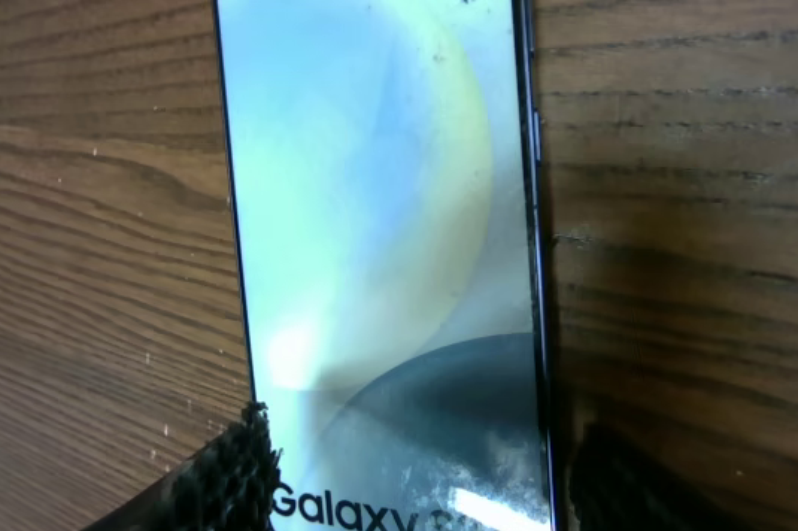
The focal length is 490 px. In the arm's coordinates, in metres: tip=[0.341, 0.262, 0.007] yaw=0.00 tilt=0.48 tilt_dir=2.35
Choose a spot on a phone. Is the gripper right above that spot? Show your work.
Phone: pixel (382, 118)
Going straight down, the gripper lands at: (450, 425)
Offset right in the picture ≈ -0.015 m
Offset up in the picture ≈ 0.065 m
Picture right, in the arm's axes = (cos(yaw), sin(yaw)) = (cos(0.00), sin(0.00)) = (1.000, 0.000)
Picture up, in the arm's axes = (-sin(yaw), cos(yaw)) = (0.000, 1.000)
Move = offset right * picture right + offset up * picture up = -0.015 * (1.000, 0.000) + 0.065 * (0.000, 1.000) = (-0.015, 0.065) m
Goal = tip + move = (0.341, 0.262) + (-0.015, 0.065) = (0.326, 0.327) m
Length of the move = sqrt((-0.015)^2 + 0.065^2) = 0.067 m
Lined up (within 0.02 m)? 0.067 >= 0.02, so no
